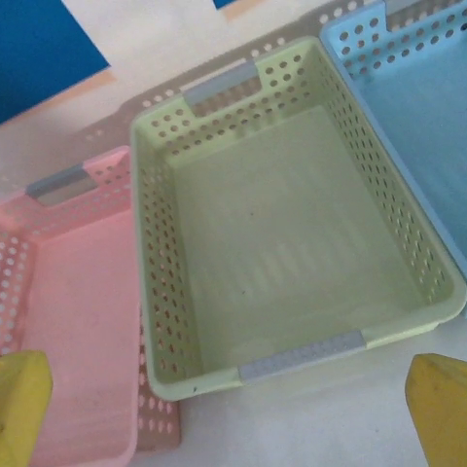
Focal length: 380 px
Prompt: Which way along the image's horizontal axis does the pink basket located at column 51, row 286 need to go to meet the pale green basket located at column 290, row 253? Reply with left or right.
Response: right

Prompt: The gripper won't move. Which way, right or left in this image, does the blue basket located at column 444, row 85 have to travel to get in line with it?
Response: left

Prompt: The pink basket located at column 51, row 286 doesn't move. Which direction in the frame, up or down, does the blue basket located at column 444, row 85 have to travel to reach it?
Response: down

Prompt: Which way does the pale green basket located at column 290, row 253 have to go in the picture to reach the blue basket located at column 444, row 85? Up or down?
Response: up

